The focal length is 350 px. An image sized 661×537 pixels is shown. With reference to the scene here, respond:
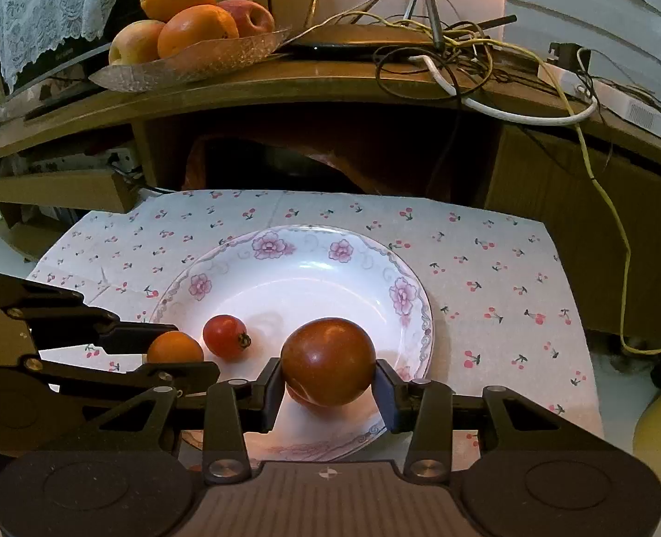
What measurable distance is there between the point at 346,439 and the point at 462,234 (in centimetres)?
21.8

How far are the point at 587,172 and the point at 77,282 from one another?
20.77 inches

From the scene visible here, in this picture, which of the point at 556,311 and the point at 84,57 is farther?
the point at 84,57

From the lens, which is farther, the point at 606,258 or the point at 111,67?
the point at 606,258

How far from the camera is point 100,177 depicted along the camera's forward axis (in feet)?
1.148

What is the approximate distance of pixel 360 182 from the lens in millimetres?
378

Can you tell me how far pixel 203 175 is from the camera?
1.377 feet

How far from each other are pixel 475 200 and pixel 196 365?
32.5cm

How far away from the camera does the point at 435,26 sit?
0.355 metres

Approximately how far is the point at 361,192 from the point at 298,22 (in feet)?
1.218

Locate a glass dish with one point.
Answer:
(197,65)

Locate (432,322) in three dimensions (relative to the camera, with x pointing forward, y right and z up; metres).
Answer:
(0.191, 0.059, -0.031)

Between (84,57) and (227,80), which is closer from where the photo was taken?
(227,80)

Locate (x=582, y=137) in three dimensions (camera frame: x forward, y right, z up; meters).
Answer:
(0.240, 0.235, 0.125)

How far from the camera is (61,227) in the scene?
62.2 cm

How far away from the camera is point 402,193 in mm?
396

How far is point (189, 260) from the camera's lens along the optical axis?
0.991ft

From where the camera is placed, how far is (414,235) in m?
0.301

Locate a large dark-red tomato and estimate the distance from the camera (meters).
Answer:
(327, 361), 0.125 meters
